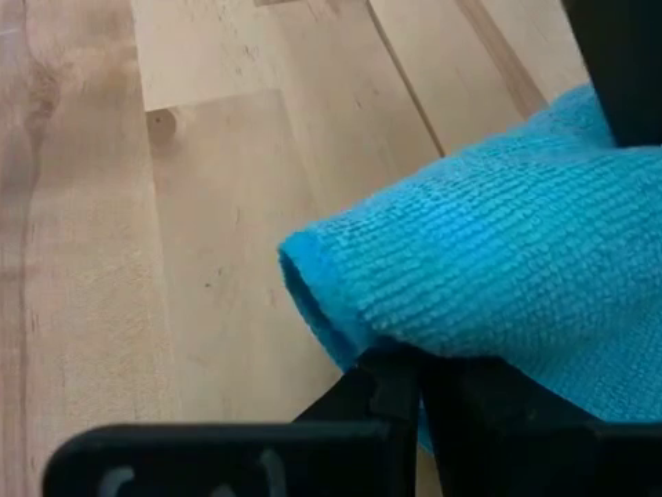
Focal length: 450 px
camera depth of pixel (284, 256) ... 9.2 cm
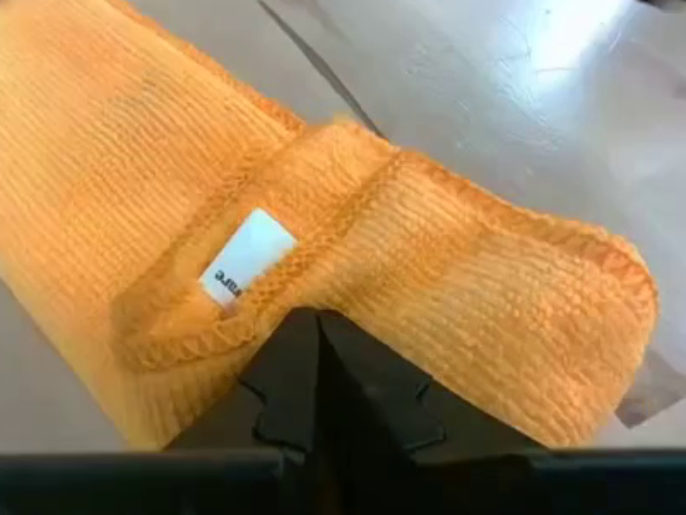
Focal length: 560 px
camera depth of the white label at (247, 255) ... 11.7 cm
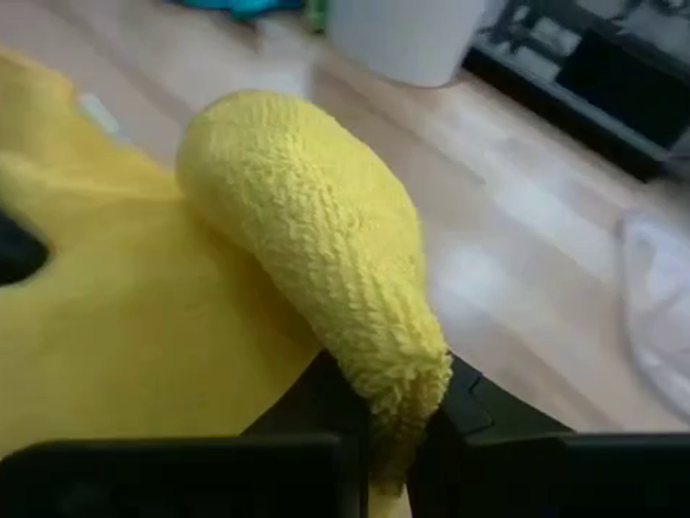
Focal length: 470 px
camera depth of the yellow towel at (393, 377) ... 7.2 cm
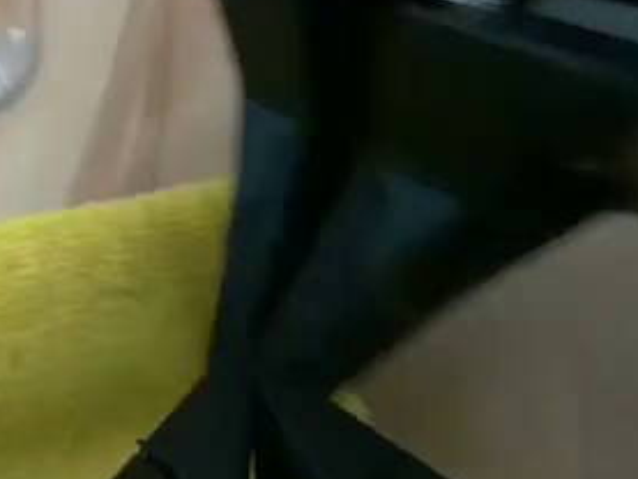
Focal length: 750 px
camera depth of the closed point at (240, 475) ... 7.1 cm
